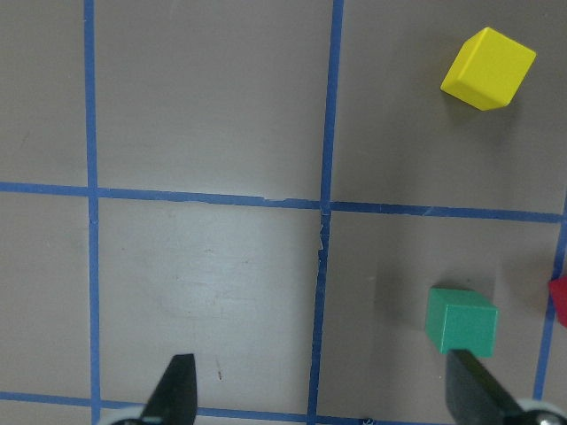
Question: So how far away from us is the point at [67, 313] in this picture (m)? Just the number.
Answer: 0.441

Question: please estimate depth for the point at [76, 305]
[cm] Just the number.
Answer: 43.9

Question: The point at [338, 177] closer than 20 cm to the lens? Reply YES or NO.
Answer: NO

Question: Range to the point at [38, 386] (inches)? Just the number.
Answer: 17.9

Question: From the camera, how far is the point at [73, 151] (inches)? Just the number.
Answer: 16.3

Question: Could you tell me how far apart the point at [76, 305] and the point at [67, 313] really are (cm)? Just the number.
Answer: 1.5

